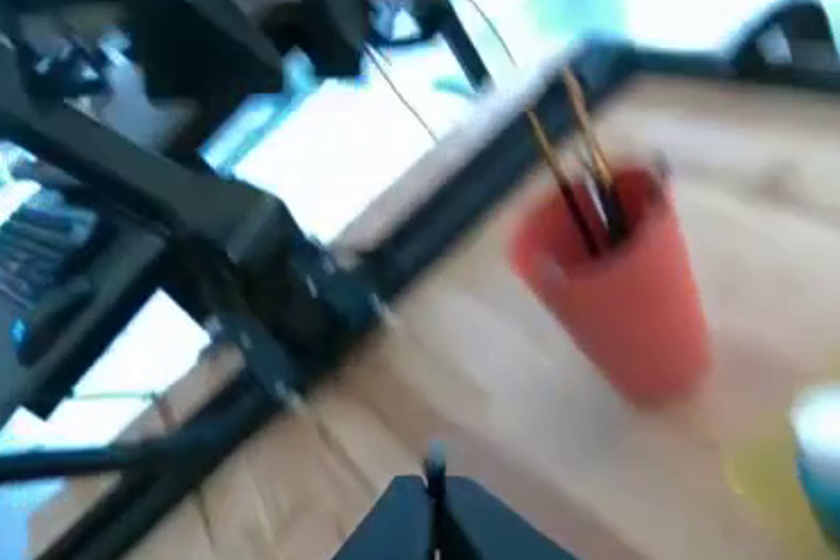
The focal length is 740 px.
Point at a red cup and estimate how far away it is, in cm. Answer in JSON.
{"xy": [620, 294], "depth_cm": 35.1}
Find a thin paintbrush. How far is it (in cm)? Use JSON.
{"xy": [574, 206], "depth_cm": 39.9}
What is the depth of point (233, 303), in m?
0.587
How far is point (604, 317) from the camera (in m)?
0.363
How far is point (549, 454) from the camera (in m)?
0.449
